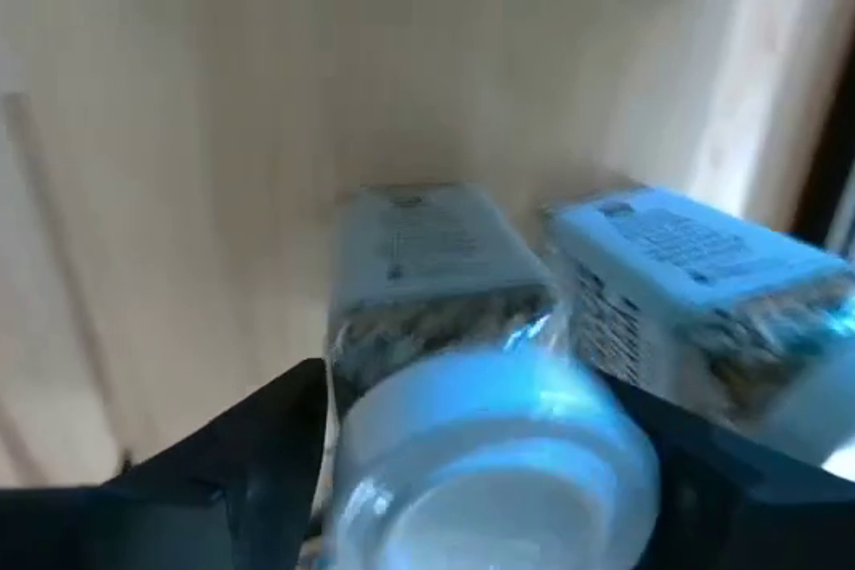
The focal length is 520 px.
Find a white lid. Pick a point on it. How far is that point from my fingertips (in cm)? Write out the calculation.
Where the fingertips would meet: pixel (446, 378), depth ~ 10.9 cm
White lid: pixel (499, 463), depth ~ 6.5 cm
Ahead = object depth - fingertip depth = 6.5 - 10.9 = -4.4 cm
Right of the fingertips ~ 0.2 cm
Down from the fingertips ~ 0.3 cm
Total distance = sqrt(ahead**2 + right**2 + down**2) = sqrt((-4.4)**2 + 0.2**2 + 0.3**2) = 4.4 cm
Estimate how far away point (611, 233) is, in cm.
13.7
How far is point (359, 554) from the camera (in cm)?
7.1
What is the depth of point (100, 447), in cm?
23.0
